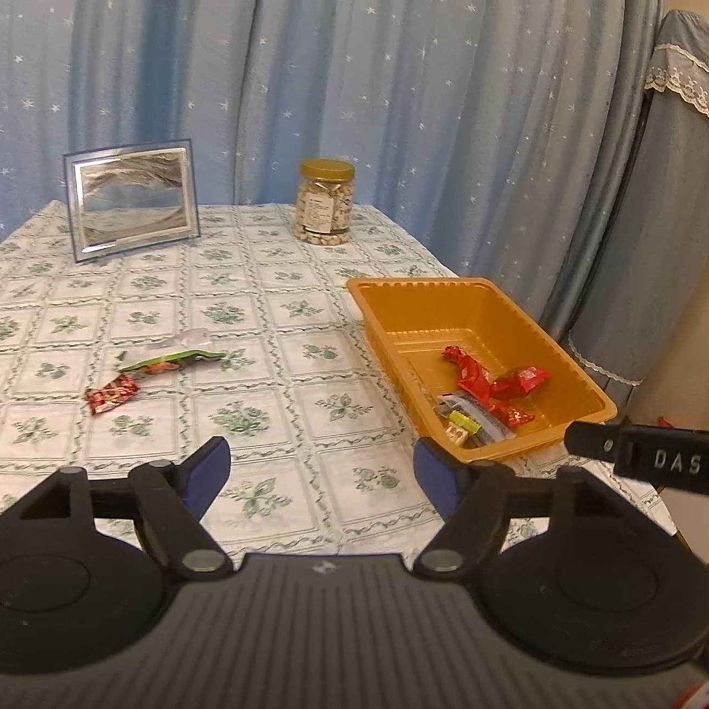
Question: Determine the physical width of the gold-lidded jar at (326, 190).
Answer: 10 cm

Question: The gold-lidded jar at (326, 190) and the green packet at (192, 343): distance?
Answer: 38 cm

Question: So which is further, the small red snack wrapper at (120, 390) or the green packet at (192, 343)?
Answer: the green packet

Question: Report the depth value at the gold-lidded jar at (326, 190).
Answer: 66 cm

